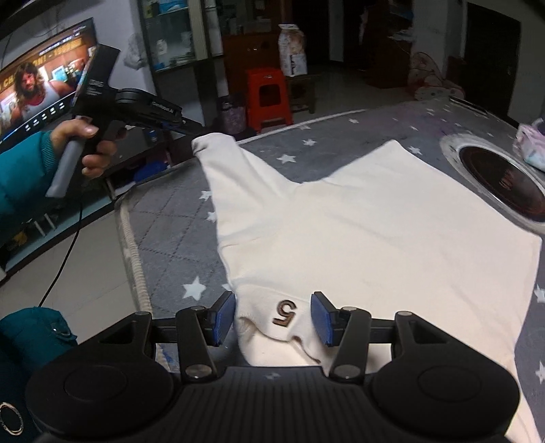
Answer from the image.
**Question:** How far away does the grey star-patterned cover at (163, 218) sit from the point where this was shot?
**Answer:** 0.277 m.

**Question:** how far is the grey star-patterned cover at (163, 218) from the red stool at (268, 95) in real life
**Answer:** 1.868 m.

**Question:** How much greater is the camera distance to the red stool at (268, 95) than to the cream white sweatshirt at (358, 222)?
**Answer:** 1.551 m.

**Question:** Who is nearer to the camera, point (161, 298) or point (181, 61)?
**Answer:** Point (161, 298).

